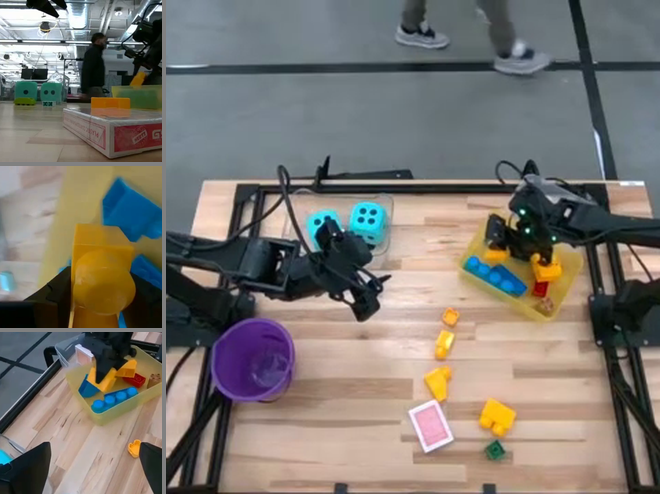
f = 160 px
From the end effector fingertips to the bin at (x=121, y=412) it is 339 mm.
